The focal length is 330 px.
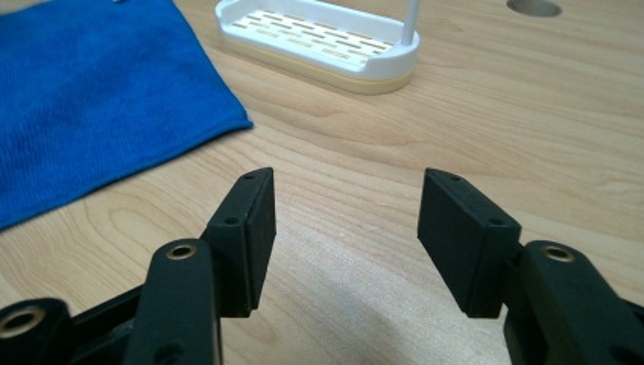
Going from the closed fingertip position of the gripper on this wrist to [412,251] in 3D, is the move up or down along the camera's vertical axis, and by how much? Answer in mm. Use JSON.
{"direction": "down", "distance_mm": 24}

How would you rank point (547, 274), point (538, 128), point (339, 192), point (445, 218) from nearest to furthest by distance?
point (547, 274), point (445, 218), point (339, 192), point (538, 128)

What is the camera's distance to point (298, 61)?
9.15 inches

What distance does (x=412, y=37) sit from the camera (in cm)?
21.3

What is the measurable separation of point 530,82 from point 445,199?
0.202 m

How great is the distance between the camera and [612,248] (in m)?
0.146

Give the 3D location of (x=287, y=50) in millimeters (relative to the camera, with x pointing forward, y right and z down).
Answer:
(233, -24, -93)

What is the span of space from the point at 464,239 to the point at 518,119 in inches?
6.50

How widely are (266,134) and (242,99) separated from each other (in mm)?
40

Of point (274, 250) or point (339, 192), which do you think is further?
point (339, 192)

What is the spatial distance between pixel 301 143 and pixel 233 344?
0.110 metres

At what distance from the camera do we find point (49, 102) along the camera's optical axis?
216 millimetres

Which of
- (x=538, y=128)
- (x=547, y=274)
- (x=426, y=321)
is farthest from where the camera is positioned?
(x=538, y=128)

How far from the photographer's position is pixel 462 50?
26.4cm

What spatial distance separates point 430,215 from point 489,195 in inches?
3.50

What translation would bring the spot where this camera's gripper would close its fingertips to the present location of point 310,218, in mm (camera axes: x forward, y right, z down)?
(45, -14, 11)

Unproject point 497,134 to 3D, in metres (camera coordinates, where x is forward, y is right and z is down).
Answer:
(0.197, 0.105, -0.029)

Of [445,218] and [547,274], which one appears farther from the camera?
[445,218]

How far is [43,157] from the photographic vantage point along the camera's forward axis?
184 mm

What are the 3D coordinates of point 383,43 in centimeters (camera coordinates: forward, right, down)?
(24.6, 4.6, -10.3)

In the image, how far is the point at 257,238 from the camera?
0.258 feet

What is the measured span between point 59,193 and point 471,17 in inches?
13.60

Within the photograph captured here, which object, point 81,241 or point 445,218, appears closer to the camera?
point 445,218

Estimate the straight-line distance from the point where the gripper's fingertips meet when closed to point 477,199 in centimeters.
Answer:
4.3

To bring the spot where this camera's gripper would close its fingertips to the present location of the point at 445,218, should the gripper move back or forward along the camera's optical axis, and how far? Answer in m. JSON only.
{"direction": "back", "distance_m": 0.025}

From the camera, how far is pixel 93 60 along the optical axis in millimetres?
252

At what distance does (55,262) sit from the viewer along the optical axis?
5.64 inches
